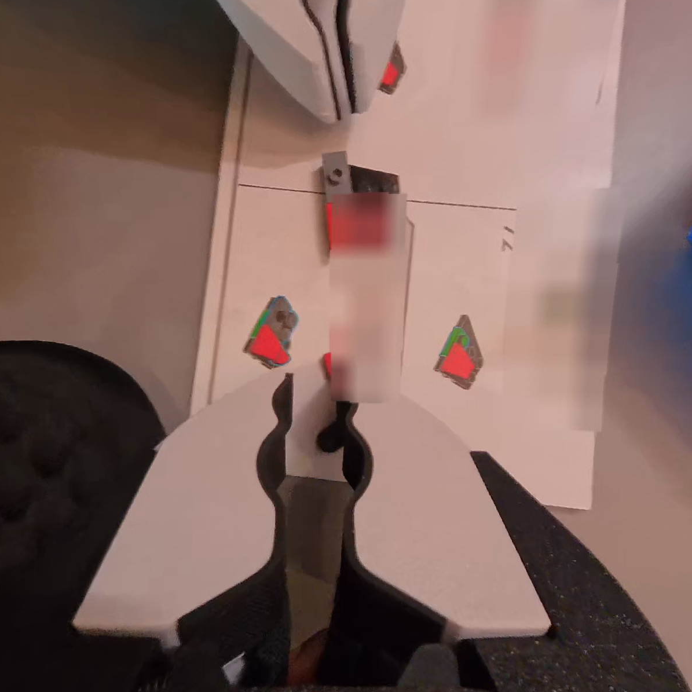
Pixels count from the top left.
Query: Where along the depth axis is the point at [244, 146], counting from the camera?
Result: 16.5cm
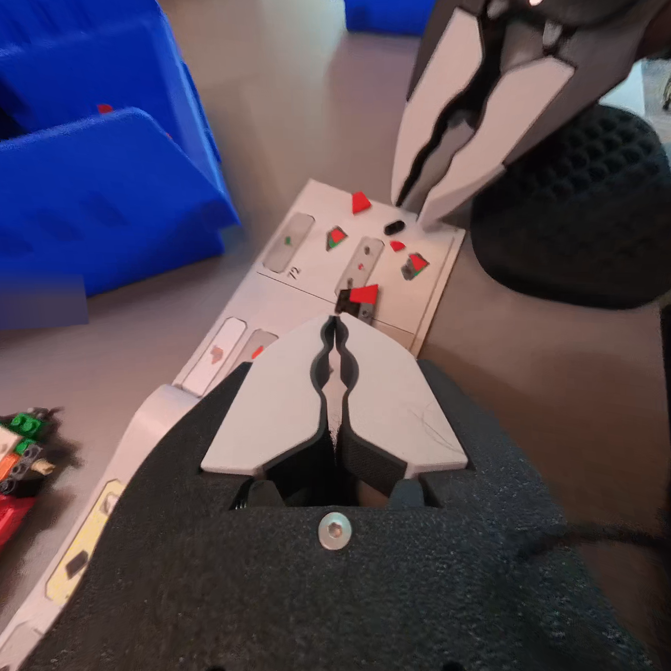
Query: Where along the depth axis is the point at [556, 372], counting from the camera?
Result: 16.5cm
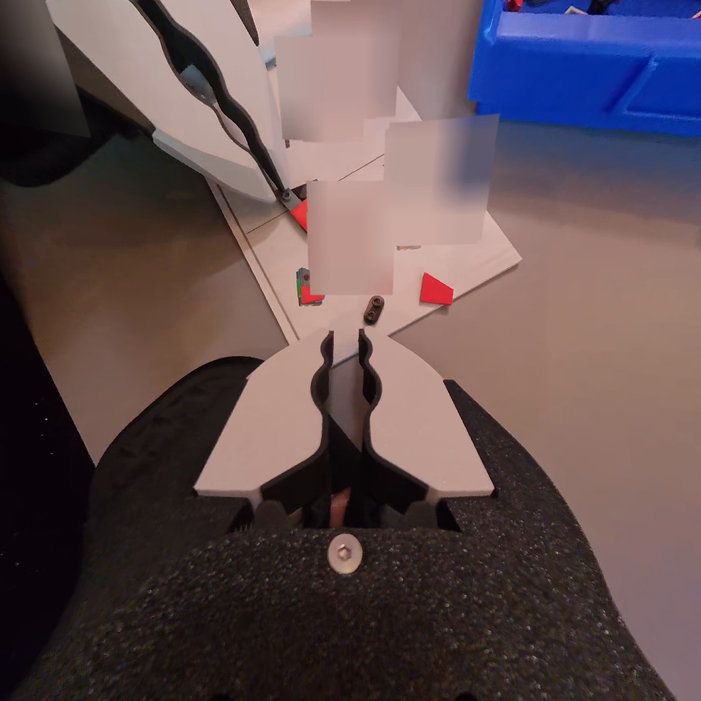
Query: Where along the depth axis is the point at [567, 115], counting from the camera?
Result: 13.8cm
